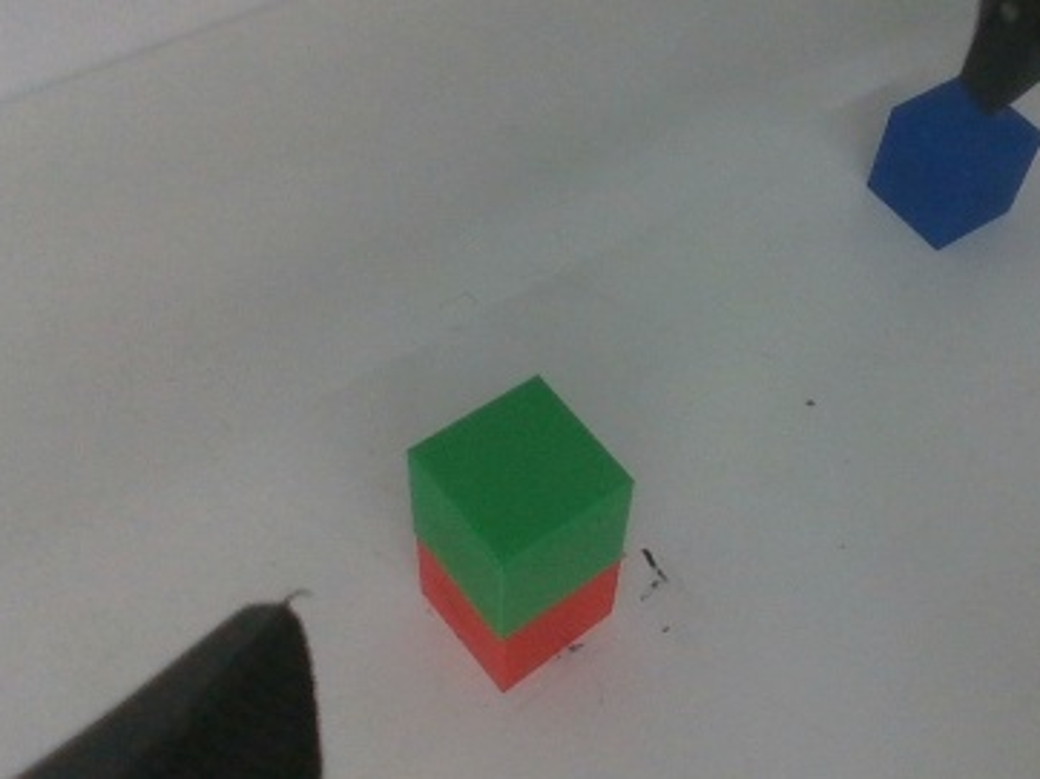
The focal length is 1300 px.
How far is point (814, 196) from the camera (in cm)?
63.8
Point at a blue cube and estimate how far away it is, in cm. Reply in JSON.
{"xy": [958, 153], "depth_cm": 57.9}
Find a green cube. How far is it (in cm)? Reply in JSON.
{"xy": [524, 490], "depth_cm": 40.3}
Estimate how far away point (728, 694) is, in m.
0.479
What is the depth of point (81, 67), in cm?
63.8
